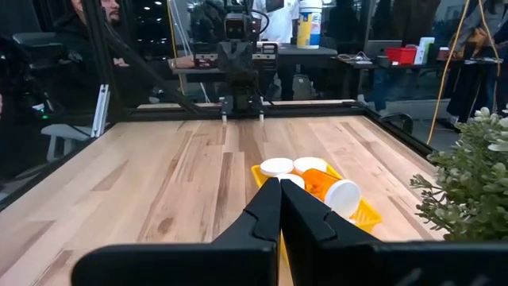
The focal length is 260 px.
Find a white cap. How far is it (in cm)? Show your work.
Location: (275, 166)
Opposite edges: (260, 167), (293, 167)
Size in the image = 293 - 260 = 33 px
True size: about 4.4 cm
Depth = focal length * true size / size in the image = 260 * 4.4 / 33 = 34.7 cm
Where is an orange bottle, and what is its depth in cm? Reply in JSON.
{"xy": [318, 179], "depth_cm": 33.3}
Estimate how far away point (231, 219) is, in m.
0.358
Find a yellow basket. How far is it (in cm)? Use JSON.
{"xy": [367, 218], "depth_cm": 29.4}
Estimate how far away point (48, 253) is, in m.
0.304
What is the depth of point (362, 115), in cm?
78.2
